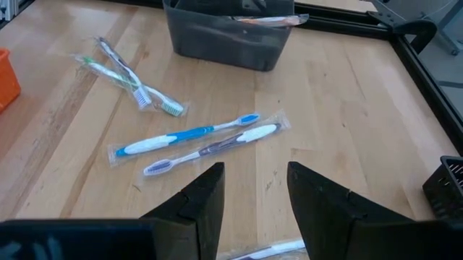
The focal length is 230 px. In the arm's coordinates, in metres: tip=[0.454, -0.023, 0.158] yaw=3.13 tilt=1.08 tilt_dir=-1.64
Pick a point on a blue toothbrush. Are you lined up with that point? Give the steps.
Blue toothbrush: at (188, 135)
Spot straight below the gripper: (227, 252)
Error right in the picture: about -0.051 m
Error up in the picture: about 0.128 m
Picture right, in the arm's axes = (cos(yaw), sin(yaw)) = (cos(3.13), sin(3.13)) = (-1.000, 0.012)
Picture up, in the arm's axes = (-sin(yaw), cos(yaw)) = (-0.012, -1.000)
Move = error right * picture right + error up * picture up = -0.051 * (-1.000, 0.012) + 0.128 * (-0.012, -1.000) = (0.049, -0.129) m
New position = tip + move = (0.454, -0.023) + (0.049, -0.129) = (0.503, -0.152) m
Distance to move = sqrt(0.049^2 + (-0.129)^2) = 0.138 m
Lined up (within 0.02 m)? 0.138 >= 0.02, so no
